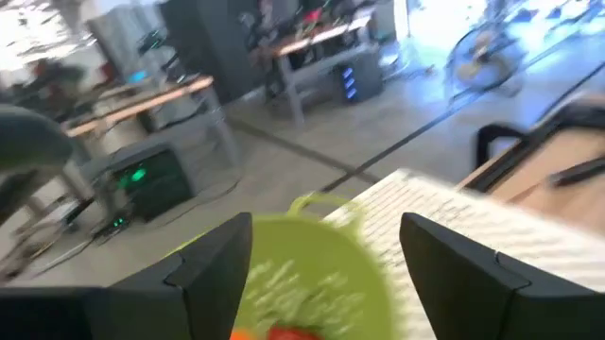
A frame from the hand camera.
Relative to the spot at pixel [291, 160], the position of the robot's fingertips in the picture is lower.
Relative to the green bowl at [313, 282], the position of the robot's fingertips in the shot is higher.
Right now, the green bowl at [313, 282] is 8.9 cm from the gripper tips.
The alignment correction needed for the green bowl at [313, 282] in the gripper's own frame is 0.5 cm left and 7.0 cm down.
